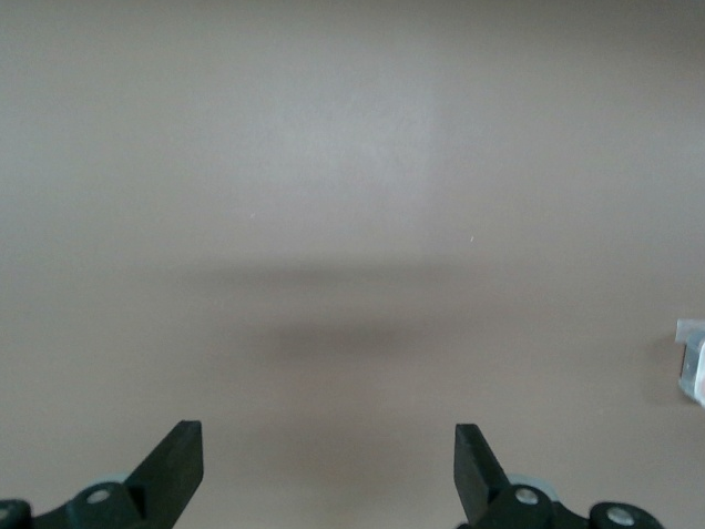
Could you tell me how far apart the spot at (42, 202) and the spot at (112, 495) really are in centimetres? Answer in a sentence.

Measured point to point, the spot at (42, 202) and the spot at (112, 495) are 53.9 cm apart.

Measure the straight-line distance from the spot at (186, 449) to the spot at (645, 49). Report lengths in centimetres. Answer in a sentence.

The estimated distance from the spot at (645, 49) to the spot at (186, 449) is 63.9 cm.

Would the spot at (186, 449) be farther from the viewpoint than the spot at (645, 49)?

Nope

